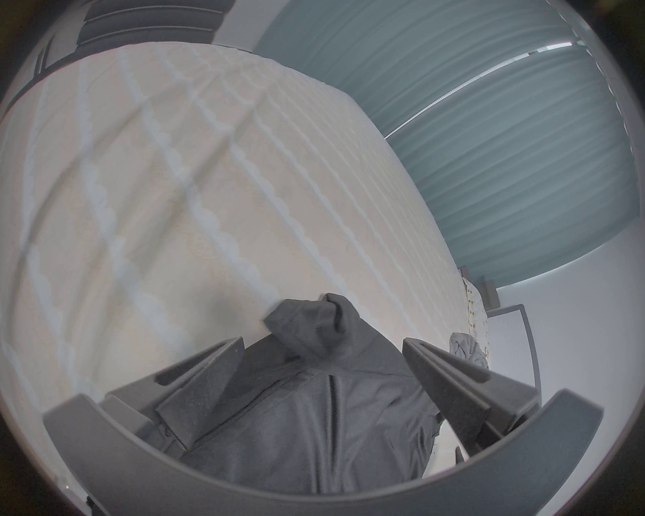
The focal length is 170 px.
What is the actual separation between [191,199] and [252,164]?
0.09m

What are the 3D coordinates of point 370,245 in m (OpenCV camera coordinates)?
(0.083, -0.021, 0.290)

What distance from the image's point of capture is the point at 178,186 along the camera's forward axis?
117 millimetres

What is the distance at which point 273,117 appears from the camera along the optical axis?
0.775 ft

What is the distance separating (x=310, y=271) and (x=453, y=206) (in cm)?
146.9

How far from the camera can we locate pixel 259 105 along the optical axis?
0.22m

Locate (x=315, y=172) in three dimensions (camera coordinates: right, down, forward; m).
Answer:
(-0.009, -0.132, 0.256)

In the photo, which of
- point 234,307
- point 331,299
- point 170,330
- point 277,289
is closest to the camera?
point 170,330

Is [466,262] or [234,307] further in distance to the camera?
[466,262]

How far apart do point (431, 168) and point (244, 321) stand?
4.845 ft

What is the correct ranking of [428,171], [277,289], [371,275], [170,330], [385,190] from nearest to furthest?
1. [170,330]
2. [277,289]
3. [371,275]
4. [385,190]
5. [428,171]

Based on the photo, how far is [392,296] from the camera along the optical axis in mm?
285

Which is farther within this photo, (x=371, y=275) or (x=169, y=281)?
(x=371, y=275)

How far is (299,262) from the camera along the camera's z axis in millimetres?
182

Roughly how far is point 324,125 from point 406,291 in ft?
1.39

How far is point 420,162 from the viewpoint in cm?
109.3

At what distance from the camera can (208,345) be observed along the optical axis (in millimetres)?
103

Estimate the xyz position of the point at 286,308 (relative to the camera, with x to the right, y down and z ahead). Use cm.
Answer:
(-3.0, 4.4, 14.6)

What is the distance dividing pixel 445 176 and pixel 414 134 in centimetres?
38.6

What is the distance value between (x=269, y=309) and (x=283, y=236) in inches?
2.97

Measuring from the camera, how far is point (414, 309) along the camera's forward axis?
0.33 metres

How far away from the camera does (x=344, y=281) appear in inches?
8.57
